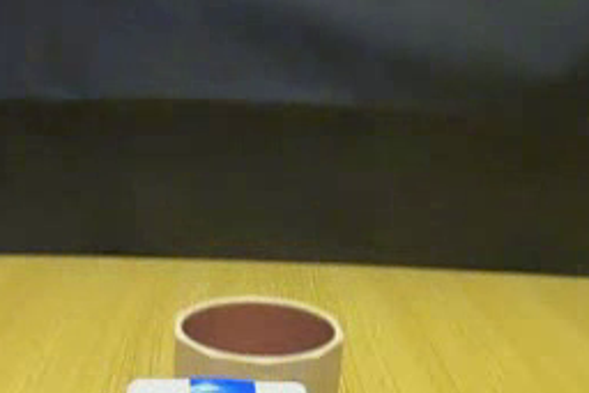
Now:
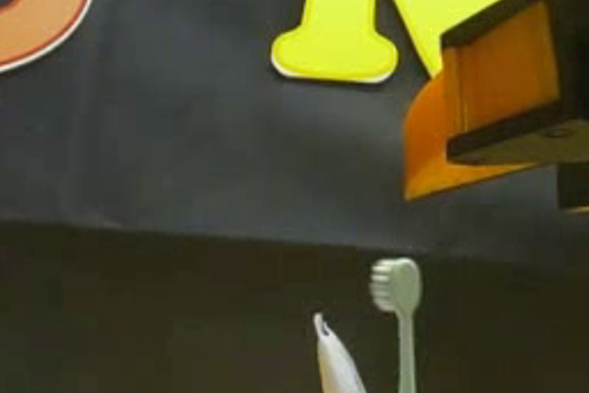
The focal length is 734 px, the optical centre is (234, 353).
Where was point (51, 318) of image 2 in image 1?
[28, 182]
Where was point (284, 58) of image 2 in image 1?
out of view
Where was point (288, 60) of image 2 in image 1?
out of view
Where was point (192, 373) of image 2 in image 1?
[154, 222]
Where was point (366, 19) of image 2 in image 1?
out of view
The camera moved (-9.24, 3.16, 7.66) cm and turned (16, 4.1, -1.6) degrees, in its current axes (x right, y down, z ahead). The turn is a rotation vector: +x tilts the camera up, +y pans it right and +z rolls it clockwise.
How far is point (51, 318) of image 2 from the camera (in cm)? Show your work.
In image 1: (28, 182)
Lens distortion: too large to triangulate
Depth ≈ 63.7 cm
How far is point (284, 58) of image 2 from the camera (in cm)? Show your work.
In image 1: out of view, so can't triangulate
Depth ≈ 60.4 cm
